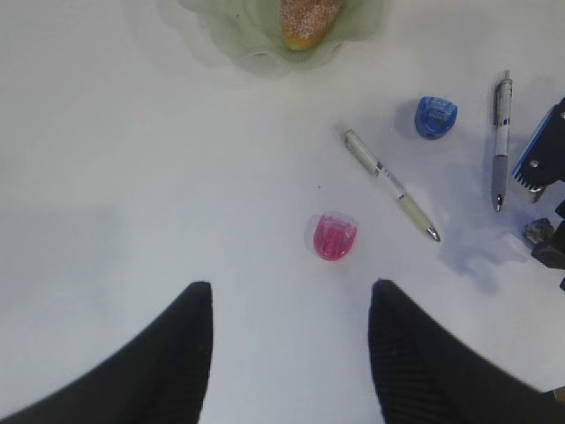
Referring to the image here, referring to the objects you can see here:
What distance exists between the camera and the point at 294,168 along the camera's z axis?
1.439ft

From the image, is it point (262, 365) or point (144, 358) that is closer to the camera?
point (144, 358)

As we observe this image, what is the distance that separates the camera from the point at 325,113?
1.480 feet

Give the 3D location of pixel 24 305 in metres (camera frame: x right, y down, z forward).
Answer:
(-0.243, 0.101, 0.412)

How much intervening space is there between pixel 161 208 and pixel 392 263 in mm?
231

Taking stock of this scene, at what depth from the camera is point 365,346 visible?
0.401 meters

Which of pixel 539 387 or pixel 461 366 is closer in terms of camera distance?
pixel 461 366

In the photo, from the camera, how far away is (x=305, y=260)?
41.8 centimetres

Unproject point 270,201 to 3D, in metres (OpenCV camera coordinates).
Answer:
(-0.012, 0.004, 0.431)

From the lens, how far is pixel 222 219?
1.403 feet

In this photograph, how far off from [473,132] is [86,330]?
42.2 cm

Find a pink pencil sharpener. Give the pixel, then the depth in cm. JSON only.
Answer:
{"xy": [335, 237], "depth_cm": 40.9}

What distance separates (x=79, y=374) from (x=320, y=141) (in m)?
0.315

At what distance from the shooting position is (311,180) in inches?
17.14

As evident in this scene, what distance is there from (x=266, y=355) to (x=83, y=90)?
327 millimetres

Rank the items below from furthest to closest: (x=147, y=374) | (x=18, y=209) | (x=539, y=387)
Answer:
(x=18, y=209) > (x=539, y=387) > (x=147, y=374)

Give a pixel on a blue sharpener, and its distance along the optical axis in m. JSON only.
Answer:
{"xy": [434, 117], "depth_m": 0.430}

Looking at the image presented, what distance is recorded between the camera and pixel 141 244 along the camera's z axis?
0.423m

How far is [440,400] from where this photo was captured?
0.239ft
